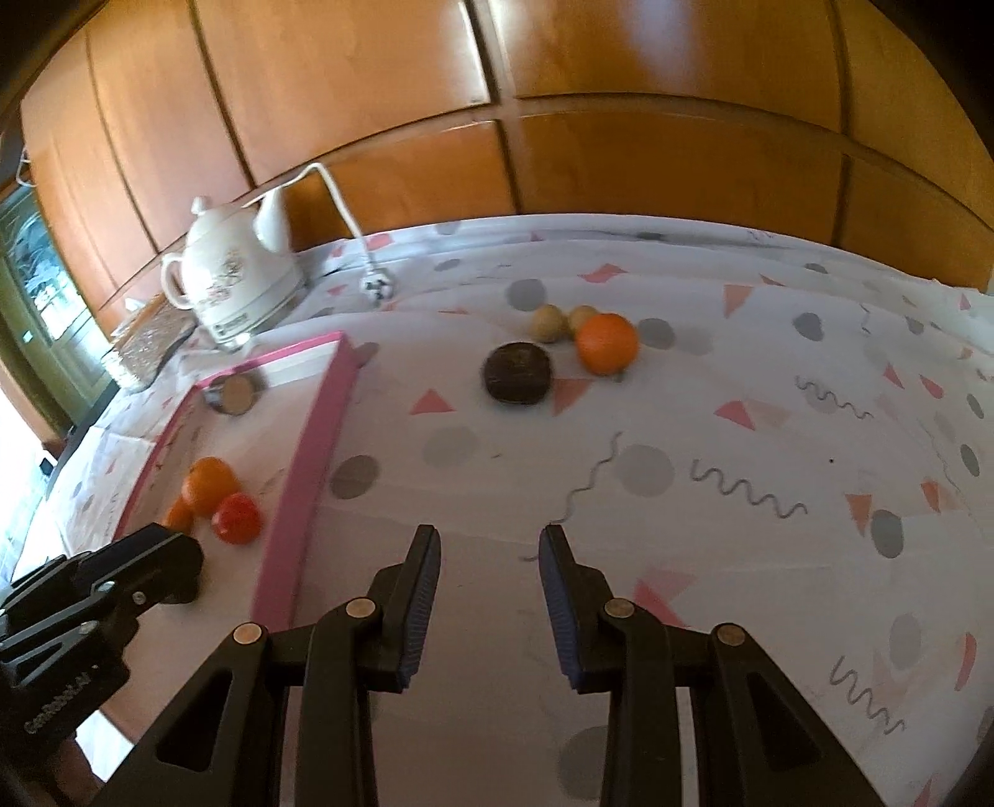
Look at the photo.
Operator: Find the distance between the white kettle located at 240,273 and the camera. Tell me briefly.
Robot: Roughly 337 mm.
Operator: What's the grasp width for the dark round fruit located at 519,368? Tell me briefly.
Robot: About 40 mm, judging by the image.
